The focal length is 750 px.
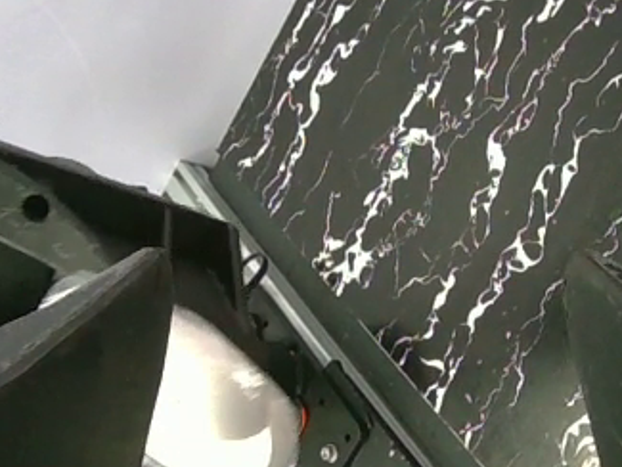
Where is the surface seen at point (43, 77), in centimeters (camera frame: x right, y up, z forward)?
(-25.5, 15.0, 72.7)

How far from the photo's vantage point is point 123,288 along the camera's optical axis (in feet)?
0.41

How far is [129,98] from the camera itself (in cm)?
78.2

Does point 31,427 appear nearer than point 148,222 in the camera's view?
Yes

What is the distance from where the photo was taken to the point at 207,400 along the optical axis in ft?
0.57

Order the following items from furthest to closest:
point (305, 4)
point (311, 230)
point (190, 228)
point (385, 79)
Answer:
point (305, 4), point (311, 230), point (385, 79), point (190, 228)

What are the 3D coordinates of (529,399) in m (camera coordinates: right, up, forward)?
(0.144, -0.109, 0.495)

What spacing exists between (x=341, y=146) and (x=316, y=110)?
55mm

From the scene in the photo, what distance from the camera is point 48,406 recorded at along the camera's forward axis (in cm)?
9.9

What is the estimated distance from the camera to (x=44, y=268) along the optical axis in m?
0.24

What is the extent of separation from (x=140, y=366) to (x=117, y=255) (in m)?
0.09

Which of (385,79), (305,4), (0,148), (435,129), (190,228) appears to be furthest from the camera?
(305,4)

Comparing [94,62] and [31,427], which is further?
[94,62]

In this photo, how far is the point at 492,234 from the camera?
53.4 centimetres

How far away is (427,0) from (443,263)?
8.88 inches

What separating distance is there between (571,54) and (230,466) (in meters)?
0.42

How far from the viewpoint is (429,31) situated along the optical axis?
1.999 ft

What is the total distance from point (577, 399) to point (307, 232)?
29.4 cm

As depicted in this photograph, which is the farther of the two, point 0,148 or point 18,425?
point 0,148

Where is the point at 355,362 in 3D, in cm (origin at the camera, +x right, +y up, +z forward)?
(3.7, -10.4, 61.9)

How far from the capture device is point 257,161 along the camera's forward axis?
2.488ft

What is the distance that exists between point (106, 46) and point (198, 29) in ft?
0.31

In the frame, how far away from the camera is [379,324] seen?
1.979 ft
